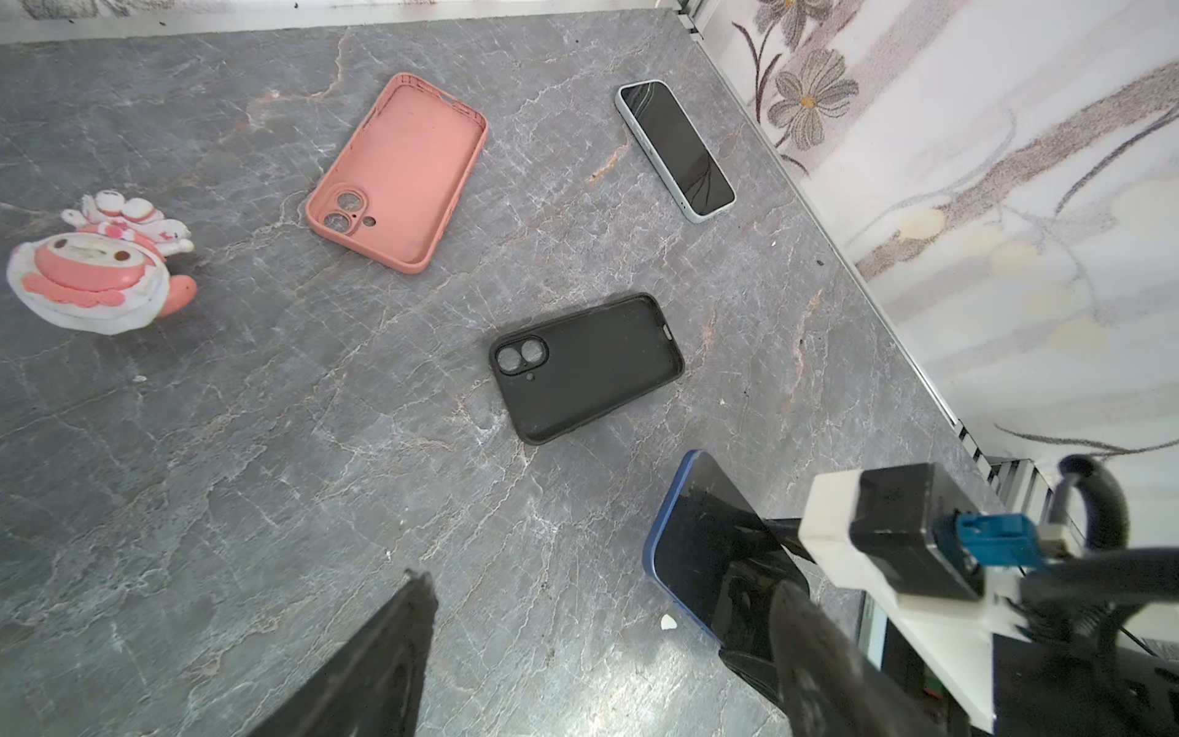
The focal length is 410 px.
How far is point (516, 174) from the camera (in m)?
0.340
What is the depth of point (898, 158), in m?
0.495
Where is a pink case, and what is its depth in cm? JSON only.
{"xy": [398, 172], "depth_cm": 29.4}
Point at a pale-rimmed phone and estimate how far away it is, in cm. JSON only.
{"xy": [676, 149], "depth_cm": 41.8}
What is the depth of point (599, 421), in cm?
30.3
